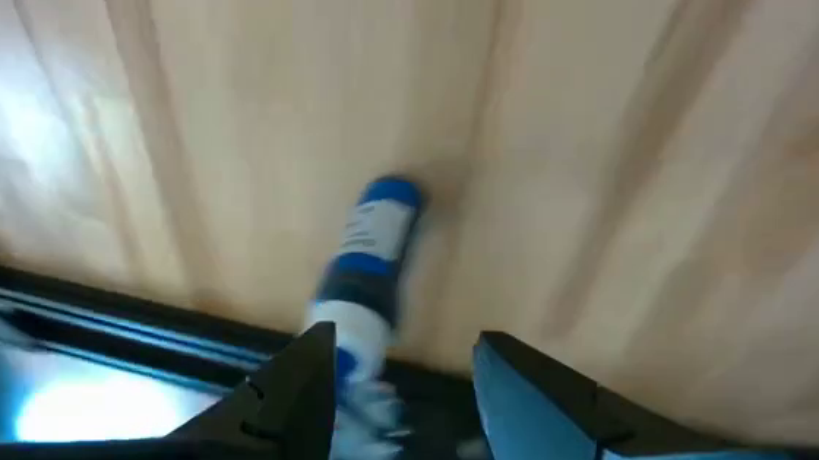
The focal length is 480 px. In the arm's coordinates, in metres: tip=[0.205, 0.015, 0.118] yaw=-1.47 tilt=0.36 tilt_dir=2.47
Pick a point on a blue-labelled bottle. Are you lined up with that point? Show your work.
Blue-labelled bottle: at (357, 292)
Where the gripper would land: (461, 153)
Gap right in the image ≈ -0.027 m
Gap up in the image ≈ -0.026 m
Image right, in the arm's axes = (cos(yaw), sin(yaw)) = (cos(-1.47), sin(-1.47)) = (0.101, -0.995)
Image up, in the arm's axes = (-sin(yaw), cos(yaw)) = (0.995, 0.101)
Move = gap right * image right + gap up * image up = -0.027 * (0.101, -0.995) + (-0.026) * (0.995, 0.101) = (-0.029, 0.024) m
New position = tip + move = (0.205, 0.015) + (-0.029, 0.024) = (0.176, 0.039) m
Length of the move = sqrt((-0.029)^2 + 0.024^2) = 0.038 m
Lined up (within 0.02 m)? 0.038 >= 0.02, so no
